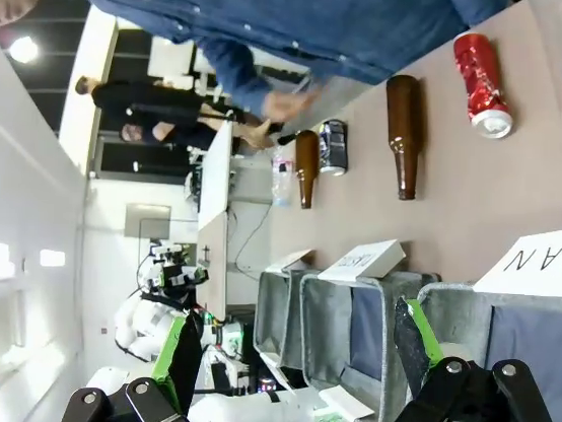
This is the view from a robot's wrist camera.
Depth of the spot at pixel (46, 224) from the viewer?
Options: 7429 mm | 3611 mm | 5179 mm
3611 mm
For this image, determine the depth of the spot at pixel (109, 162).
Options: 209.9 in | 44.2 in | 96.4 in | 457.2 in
209.9 in
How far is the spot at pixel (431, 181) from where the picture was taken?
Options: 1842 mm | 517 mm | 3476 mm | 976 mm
517 mm
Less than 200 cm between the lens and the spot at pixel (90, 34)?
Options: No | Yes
No
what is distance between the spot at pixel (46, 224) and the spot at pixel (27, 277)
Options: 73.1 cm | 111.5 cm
73.1 cm
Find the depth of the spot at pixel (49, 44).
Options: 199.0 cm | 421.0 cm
421.0 cm
